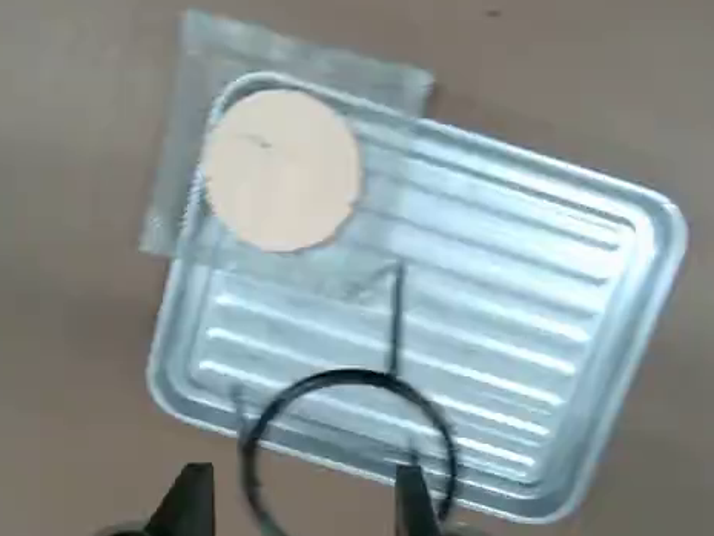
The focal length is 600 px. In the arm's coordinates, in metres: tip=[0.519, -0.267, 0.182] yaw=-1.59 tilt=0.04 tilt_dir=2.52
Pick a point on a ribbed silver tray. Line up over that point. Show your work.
Ribbed silver tray: pixel (544, 260)
Where the gripper would land: (335, 336)
Error right in the image ≈ 0.115 m
Error up in the image ≈ 0.044 m
Image right, in the arm's axes = (cos(yaw), sin(yaw)) = (cos(-1.59), sin(-1.59)) = (-0.019, -1.000)
Image up, in the arm's axes = (-sin(yaw), cos(yaw)) = (1.000, -0.019)
Move = error right * image right + error up * image up = 0.115 * (-0.019, -1.000) + 0.044 * (1.000, -0.019) = (0.042, -0.116) m
Goal = tip + move = (0.519, -0.267) + (0.042, -0.116) = (0.561, -0.383) m
Distance to move = sqrt(0.042^2 + (-0.116)^2) = 0.123 m
Lined up before the move (within 0.02 m)? 0.123 >= 0.02, so no
